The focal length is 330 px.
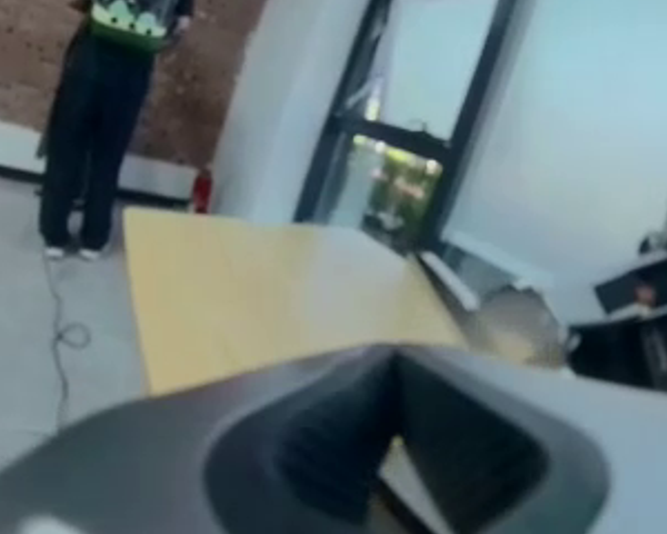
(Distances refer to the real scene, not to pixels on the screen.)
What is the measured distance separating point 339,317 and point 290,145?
144.1cm

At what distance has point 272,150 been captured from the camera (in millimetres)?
1733

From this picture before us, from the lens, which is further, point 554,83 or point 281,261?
point 554,83

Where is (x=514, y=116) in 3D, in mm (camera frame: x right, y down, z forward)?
(653, -523, 1004)

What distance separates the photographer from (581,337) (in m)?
0.168

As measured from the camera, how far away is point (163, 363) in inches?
13.99

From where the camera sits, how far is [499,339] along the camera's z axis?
202mm

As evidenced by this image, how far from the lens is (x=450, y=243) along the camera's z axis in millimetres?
1230

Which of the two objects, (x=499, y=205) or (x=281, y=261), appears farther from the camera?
(x=499, y=205)

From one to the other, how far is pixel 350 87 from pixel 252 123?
0.705 metres

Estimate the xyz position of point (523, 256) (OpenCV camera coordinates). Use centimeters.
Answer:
(63.6, -1.0, 102.9)

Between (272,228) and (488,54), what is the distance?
990mm

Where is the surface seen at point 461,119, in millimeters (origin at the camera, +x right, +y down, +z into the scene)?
(468, -536, 1085)

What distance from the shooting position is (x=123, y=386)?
3.623 ft

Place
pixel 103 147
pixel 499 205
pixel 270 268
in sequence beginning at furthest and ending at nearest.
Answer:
pixel 103 147 > pixel 499 205 > pixel 270 268

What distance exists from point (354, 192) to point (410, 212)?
48.6cm

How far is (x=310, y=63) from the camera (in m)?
1.573

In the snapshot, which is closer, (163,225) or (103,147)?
(163,225)

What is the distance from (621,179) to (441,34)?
1.102m

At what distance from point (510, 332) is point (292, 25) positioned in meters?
2.180

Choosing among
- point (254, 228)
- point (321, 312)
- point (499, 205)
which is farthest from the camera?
point (499, 205)

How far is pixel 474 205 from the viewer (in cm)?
116.8

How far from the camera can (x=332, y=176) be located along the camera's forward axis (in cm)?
197.9
